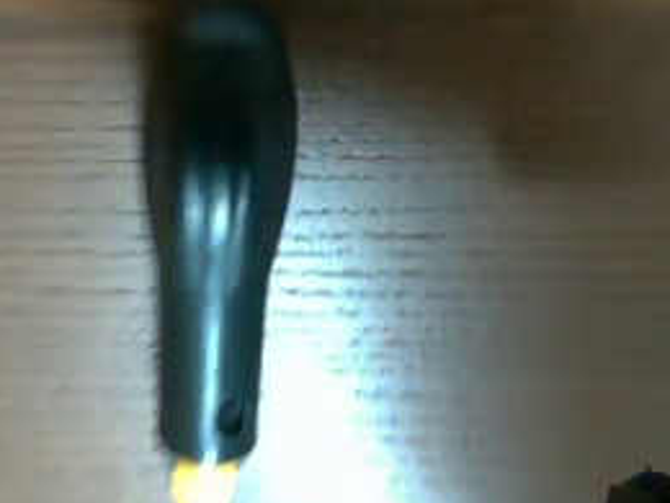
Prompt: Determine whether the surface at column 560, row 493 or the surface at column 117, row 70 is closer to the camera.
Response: The surface at column 117, row 70

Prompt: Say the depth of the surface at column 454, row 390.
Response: 15.7 cm

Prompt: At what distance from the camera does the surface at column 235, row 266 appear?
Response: 12.5 cm

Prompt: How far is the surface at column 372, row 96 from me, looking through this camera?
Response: 13.3 cm

